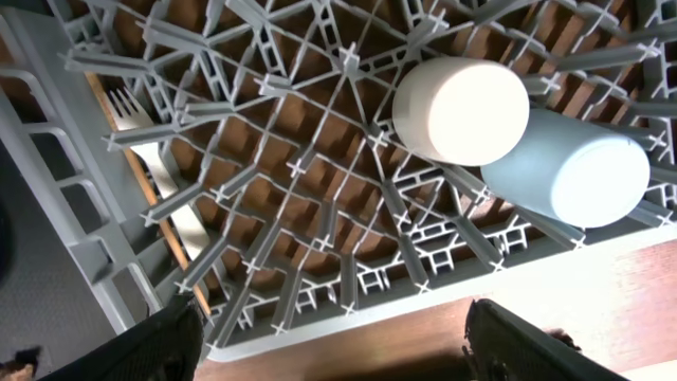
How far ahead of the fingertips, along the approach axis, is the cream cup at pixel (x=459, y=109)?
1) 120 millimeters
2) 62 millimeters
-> 1
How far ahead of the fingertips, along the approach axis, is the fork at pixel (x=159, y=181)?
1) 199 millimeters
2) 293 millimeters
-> 1
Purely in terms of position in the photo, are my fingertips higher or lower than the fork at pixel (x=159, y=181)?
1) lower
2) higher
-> 1
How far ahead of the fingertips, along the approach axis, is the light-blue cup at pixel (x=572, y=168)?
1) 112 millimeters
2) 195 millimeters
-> 1
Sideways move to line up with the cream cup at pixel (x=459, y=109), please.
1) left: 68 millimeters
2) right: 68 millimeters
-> 2
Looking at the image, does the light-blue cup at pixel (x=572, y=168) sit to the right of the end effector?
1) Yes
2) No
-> 1
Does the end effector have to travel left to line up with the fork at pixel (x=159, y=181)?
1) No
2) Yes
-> 2
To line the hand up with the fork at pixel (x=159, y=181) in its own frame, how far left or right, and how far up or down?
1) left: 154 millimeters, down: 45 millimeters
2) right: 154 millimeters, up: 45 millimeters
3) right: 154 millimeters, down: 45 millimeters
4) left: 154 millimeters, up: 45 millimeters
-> 1
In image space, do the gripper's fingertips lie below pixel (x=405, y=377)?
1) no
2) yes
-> 1
